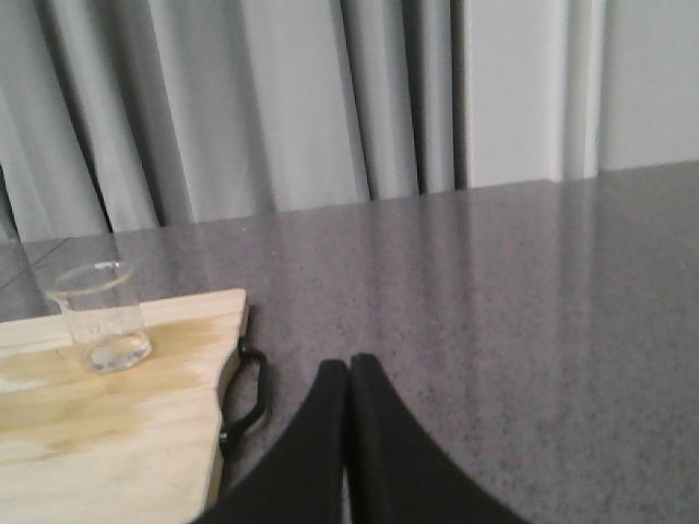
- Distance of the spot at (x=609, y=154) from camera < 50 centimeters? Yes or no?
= no
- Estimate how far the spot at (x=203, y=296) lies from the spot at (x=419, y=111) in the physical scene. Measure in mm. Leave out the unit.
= 434
